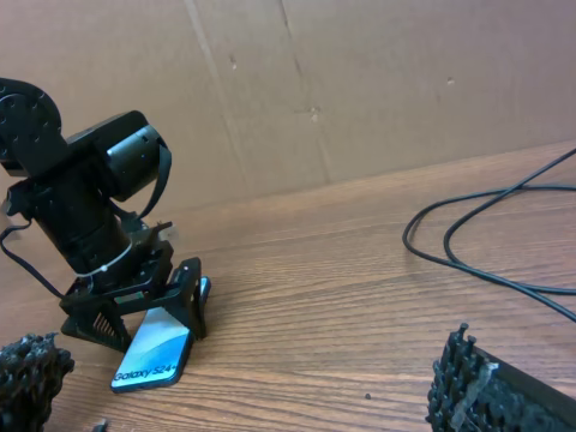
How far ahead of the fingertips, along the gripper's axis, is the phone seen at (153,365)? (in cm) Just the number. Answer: 21
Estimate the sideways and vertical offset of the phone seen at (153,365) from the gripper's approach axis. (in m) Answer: left 0.10; down 0.22
